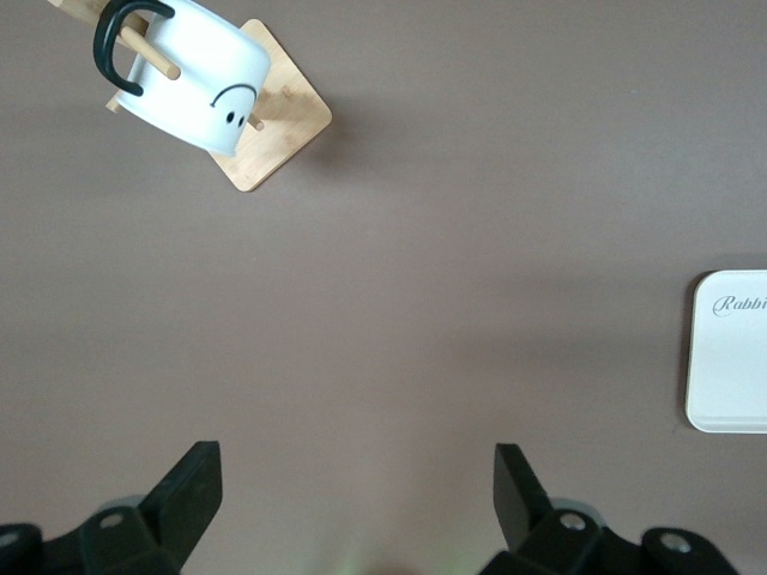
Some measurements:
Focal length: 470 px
Q1. Which direction along each gripper axis, and how far, to get the fingertips on the cup @ x=204, y=107? No need to be exact. Tell me briefly.
A1. Estimate: 12 cm left, 18 cm up and 18 cm forward.

